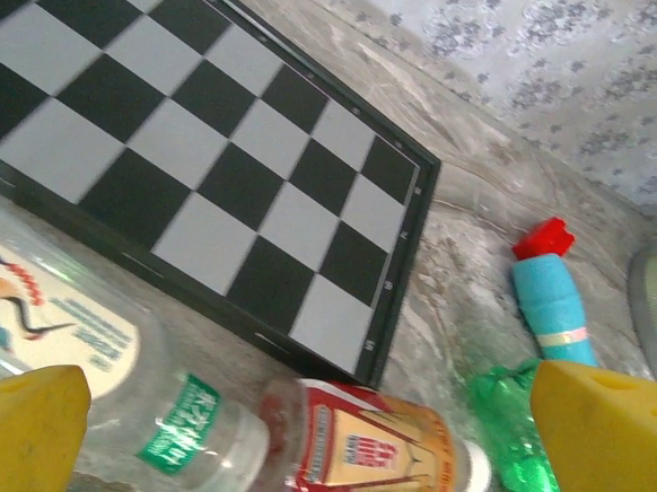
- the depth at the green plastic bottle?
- About 28.7 cm.
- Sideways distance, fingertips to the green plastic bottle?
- 12.7 cm right.
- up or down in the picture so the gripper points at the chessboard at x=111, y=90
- Looks like up.
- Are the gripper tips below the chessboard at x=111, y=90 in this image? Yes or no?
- Yes.
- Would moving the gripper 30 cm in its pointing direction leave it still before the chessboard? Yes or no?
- No.
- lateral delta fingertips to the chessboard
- From here, 10.0 cm left.
